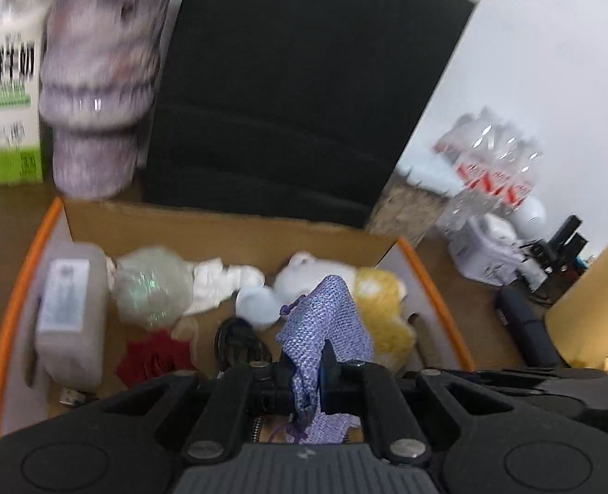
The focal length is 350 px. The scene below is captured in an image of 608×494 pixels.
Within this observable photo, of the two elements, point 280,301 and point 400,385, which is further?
point 280,301

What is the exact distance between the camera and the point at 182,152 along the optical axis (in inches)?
12.58

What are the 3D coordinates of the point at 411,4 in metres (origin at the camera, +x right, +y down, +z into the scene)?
(0.095, -0.218, 0.243)

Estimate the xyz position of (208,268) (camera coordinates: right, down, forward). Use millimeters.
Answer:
(-83, 18, 293)

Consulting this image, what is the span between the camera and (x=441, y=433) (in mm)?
69

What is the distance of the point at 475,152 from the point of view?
0.437 meters

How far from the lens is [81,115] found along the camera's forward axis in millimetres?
257

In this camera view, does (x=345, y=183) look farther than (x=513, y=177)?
No

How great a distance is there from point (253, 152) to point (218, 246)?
0.103 metres

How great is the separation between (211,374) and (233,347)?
0.092ft

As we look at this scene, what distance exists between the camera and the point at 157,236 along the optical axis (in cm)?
27.4

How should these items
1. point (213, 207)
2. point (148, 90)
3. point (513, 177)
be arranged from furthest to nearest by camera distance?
point (513, 177) > point (213, 207) > point (148, 90)

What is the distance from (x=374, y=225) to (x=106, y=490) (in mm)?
411

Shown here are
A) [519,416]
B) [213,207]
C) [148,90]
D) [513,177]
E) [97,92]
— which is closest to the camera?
[519,416]

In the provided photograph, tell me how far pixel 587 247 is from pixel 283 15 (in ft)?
2.955

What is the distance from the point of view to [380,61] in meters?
0.279

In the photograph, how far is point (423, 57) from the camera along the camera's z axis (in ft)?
0.900

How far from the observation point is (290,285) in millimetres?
291

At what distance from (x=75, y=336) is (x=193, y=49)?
0.802ft

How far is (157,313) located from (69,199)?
0.403 ft

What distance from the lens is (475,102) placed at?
16.69 inches

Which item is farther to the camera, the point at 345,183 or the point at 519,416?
the point at 345,183

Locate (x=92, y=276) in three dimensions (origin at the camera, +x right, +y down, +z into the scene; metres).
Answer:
(-0.140, 0.018, 0.197)
